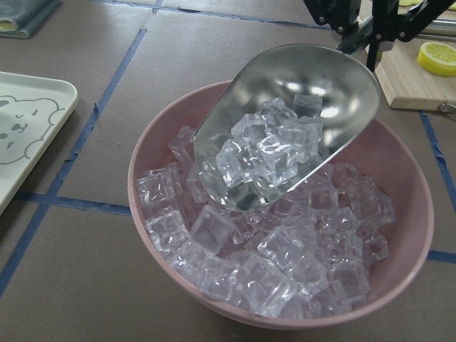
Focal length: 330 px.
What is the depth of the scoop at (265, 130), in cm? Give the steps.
Physical size ~ 14.5 cm
Opposite edges: (202, 183), (353, 57)
Size in the image = sqrt((353 - 202)**2 + (183 - 57)**2) = 197 px
Distance = focal length * physical size / size in the image = 330 * 14.5 / 197 = 24.3 cm
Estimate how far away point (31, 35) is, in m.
0.479
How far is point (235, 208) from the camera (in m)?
0.224
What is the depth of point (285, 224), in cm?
23.5
